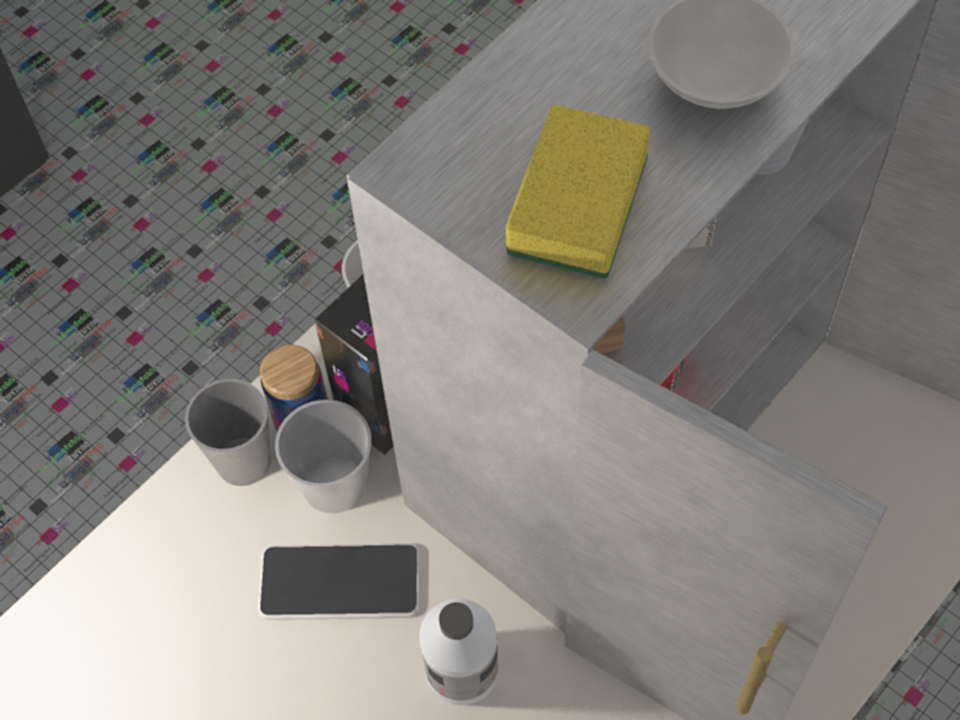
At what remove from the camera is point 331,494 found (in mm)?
1456

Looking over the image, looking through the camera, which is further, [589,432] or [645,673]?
[645,673]

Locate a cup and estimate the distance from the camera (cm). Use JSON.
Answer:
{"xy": [326, 454], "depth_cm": 153.8}

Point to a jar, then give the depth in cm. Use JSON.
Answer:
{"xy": [290, 381], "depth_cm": 147.0}

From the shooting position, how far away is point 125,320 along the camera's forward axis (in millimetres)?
2705

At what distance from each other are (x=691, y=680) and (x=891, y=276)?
0.435 metres

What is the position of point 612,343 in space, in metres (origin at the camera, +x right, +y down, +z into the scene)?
(0.102, -0.013, 1.169)

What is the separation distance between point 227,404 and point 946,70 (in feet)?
2.433

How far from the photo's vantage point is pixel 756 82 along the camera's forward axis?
107.2cm

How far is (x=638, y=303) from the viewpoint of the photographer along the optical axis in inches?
47.28

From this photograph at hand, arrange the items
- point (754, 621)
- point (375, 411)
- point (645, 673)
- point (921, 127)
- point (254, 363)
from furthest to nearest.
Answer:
point (254, 363)
point (375, 411)
point (645, 673)
point (921, 127)
point (754, 621)

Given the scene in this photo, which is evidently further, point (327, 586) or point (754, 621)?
point (327, 586)

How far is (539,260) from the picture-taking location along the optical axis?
1.005 metres

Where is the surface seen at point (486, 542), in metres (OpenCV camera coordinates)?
(0.006, 0.170, 1.416)

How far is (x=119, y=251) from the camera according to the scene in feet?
9.119

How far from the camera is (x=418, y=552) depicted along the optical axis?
1484 millimetres

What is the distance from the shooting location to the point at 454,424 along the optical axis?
124.9cm

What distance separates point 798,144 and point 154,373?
5.320 ft

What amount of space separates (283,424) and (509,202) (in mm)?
506
